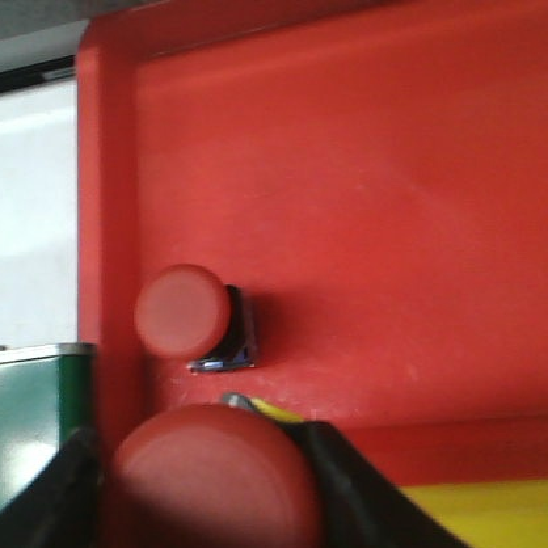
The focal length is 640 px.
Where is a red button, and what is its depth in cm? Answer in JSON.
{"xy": [182, 308], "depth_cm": 24.3}
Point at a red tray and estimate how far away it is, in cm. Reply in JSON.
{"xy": [395, 169], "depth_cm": 30.9}
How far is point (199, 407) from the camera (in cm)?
10.4
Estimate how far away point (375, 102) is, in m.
0.32
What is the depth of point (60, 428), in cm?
25.7
